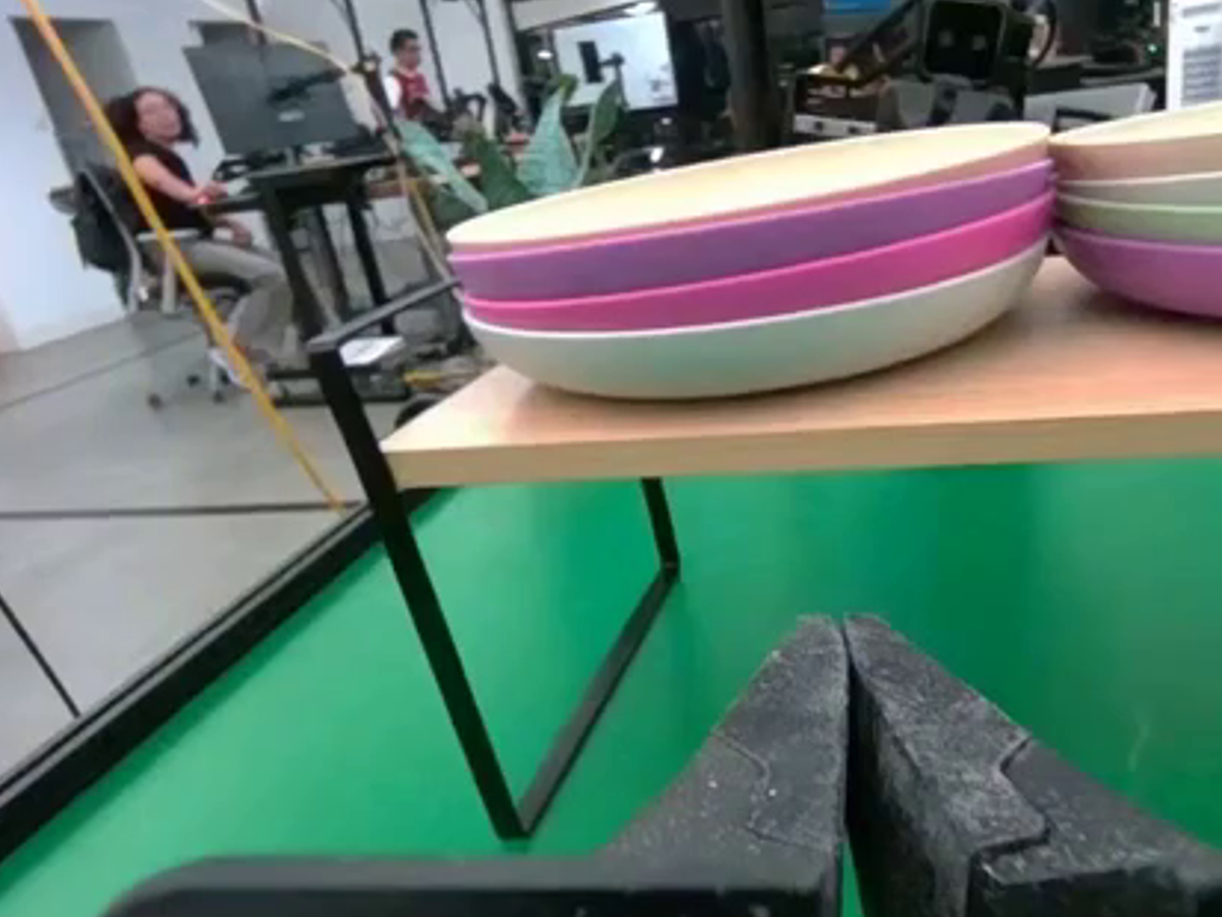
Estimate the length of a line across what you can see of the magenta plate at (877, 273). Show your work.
Real span: about 16.3 cm
Edge pixels: (500, 327), (1045, 232)
Span in the image = sqrt((1045 - 500)^2 + (327 - 232)^2) = 553 px
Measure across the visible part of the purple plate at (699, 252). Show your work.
Real span: about 16.9 cm
Edge pixels: (464, 286), (1034, 196)
Span in the image = sqrt((1034 - 464)^2 + (286 - 196)^2) = 577 px
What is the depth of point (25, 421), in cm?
393.3
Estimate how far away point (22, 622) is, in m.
2.209
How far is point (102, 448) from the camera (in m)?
3.447
